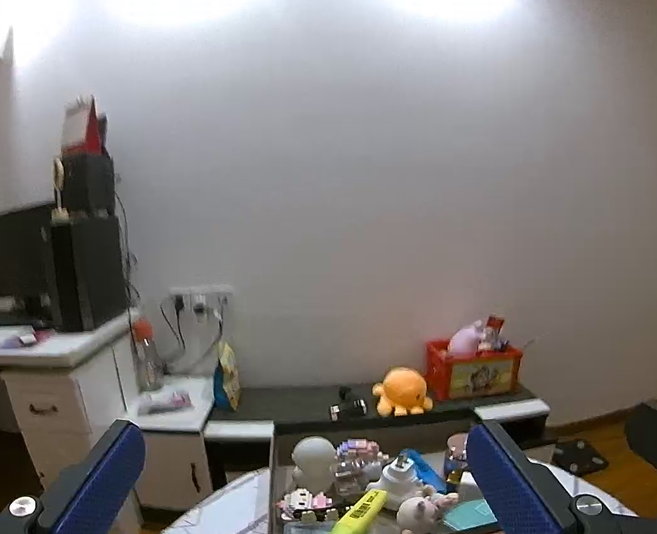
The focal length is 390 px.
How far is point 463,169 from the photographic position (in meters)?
1.411

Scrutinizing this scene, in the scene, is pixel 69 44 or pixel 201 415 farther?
pixel 69 44

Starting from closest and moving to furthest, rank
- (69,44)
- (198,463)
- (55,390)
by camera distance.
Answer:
(55,390) < (198,463) < (69,44)

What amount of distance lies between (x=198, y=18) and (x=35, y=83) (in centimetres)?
80.4

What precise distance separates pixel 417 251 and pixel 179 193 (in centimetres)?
90.4

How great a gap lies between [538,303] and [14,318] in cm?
215.2

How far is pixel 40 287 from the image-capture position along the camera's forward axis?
45.96 inches

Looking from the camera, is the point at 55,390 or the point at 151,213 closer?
the point at 55,390

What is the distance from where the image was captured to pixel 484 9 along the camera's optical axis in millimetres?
1349

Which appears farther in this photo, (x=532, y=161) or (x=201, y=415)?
(x=532, y=161)

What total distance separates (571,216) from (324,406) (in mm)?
1312

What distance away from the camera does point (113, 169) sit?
1225mm

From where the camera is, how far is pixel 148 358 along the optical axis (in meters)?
1.263

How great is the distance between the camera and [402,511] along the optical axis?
1.032 feet

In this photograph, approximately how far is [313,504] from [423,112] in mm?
1380

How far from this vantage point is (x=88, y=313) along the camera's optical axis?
105.4 cm

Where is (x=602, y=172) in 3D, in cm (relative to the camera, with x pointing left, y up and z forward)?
(-128.3, 47.9, 145.9)

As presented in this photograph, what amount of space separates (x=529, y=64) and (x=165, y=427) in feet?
6.543

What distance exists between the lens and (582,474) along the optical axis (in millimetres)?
1213

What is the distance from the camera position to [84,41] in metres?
1.243

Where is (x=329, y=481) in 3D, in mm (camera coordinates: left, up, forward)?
(-4, -234, 380)

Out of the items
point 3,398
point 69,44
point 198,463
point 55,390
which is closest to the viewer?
point 55,390

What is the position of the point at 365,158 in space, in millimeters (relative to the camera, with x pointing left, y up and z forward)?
(-137, 397, 1380)
